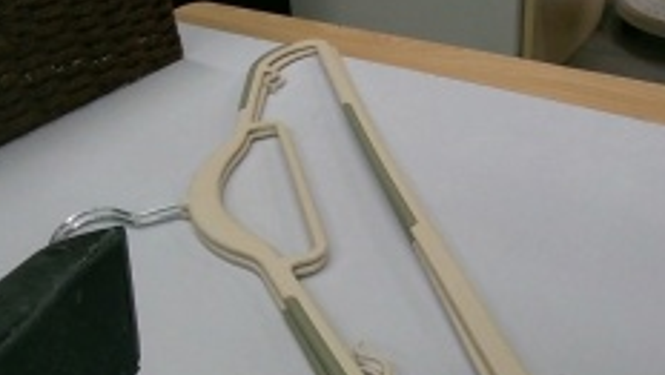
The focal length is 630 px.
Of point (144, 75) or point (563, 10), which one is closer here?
point (144, 75)

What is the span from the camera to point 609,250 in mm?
306

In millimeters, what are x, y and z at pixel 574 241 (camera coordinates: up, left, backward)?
(-28, -125, -315)

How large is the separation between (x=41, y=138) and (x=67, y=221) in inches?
4.94

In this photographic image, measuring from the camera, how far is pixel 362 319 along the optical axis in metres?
0.292

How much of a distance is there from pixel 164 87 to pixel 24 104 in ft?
0.354

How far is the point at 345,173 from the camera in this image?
1.291 ft

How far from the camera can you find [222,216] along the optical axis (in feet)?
1.198

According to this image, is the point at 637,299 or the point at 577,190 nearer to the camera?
the point at 637,299

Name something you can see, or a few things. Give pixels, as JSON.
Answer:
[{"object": "beige hangers", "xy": [385, 284]}]

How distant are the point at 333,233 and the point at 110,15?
0.294 meters

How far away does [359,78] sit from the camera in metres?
0.501

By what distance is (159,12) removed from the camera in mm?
545

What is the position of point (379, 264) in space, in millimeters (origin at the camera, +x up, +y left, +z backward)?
(-40, -25, -321)

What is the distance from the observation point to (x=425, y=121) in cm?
43.4

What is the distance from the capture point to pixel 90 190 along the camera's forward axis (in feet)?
1.360

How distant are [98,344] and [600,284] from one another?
0.861 feet

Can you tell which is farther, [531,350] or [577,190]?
[577,190]
